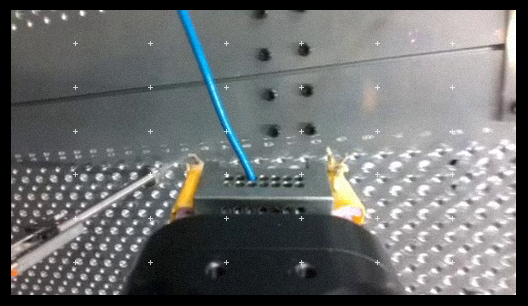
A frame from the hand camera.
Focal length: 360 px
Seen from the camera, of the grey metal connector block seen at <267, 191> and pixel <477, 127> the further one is pixel <477, 127>.
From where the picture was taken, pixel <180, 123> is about 31.8 cm away.
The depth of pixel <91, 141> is 35.2 cm.
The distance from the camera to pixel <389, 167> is 27.8 cm.
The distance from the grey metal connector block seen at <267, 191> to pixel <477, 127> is 21.0 cm.
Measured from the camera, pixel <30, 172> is 39.1 cm away.
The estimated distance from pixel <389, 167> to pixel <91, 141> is 27.8 cm.
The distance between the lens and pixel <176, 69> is 30.1 cm.
